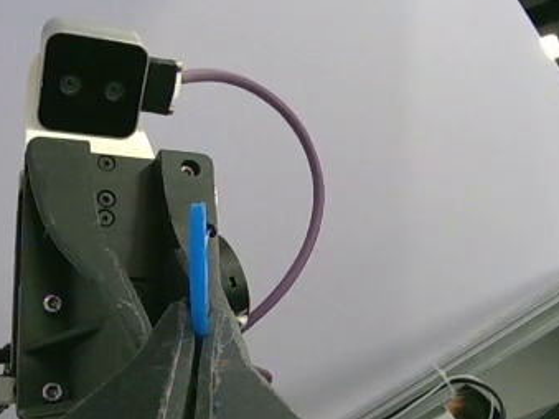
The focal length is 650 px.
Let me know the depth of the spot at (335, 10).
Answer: 80.1 cm
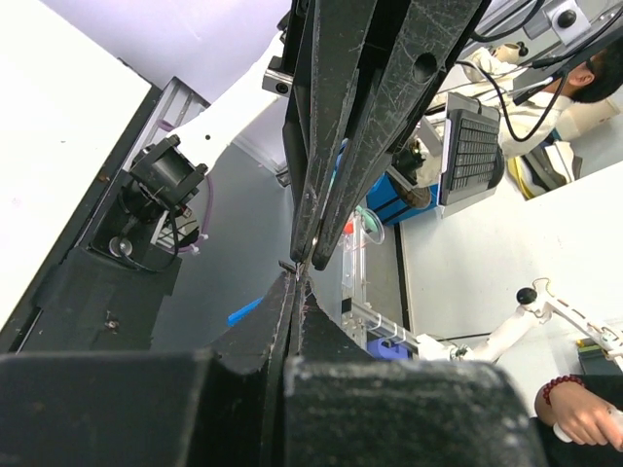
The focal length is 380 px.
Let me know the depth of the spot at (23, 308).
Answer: 41.8 cm
